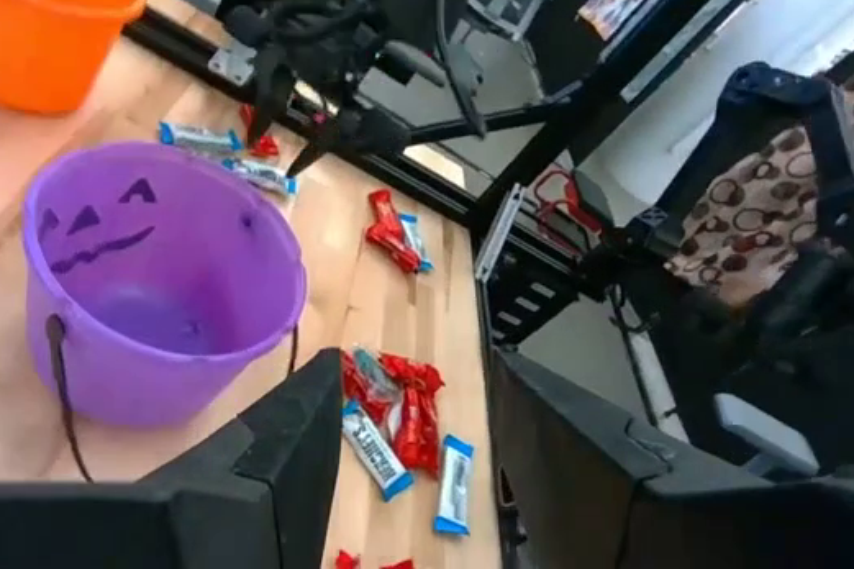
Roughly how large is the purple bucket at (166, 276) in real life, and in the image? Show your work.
True span ≈ 19.7 cm
Opposite edges: (160, 145), (171, 423)
Span in the image = √((171 − 160)² + (423 − 145)²) = 278 px
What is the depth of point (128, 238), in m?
0.42
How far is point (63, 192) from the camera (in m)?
0.34
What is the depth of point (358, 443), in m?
0.46
